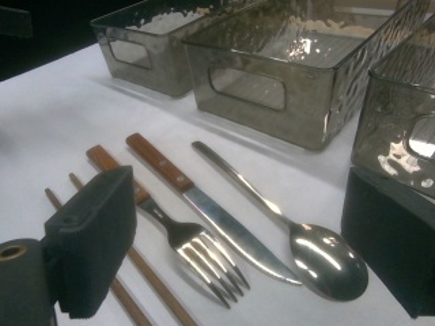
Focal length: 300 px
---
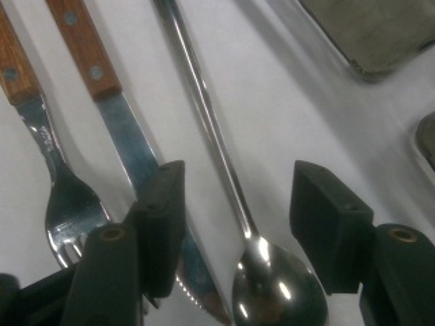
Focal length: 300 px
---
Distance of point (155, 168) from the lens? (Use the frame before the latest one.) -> Point (155, 168) sits about 0.254m away.
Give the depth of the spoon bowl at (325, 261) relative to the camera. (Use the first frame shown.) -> 0.177m.
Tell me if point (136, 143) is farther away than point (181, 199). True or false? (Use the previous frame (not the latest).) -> True
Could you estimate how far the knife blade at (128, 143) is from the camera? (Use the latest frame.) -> I'd say 0.125m.
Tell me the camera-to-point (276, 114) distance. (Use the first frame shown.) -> It's about 0.253m away.
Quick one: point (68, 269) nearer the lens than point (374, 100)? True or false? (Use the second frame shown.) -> True
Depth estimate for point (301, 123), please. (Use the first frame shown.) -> 0.240m, roughly.
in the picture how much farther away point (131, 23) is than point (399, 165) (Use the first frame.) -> 0.227m behind.
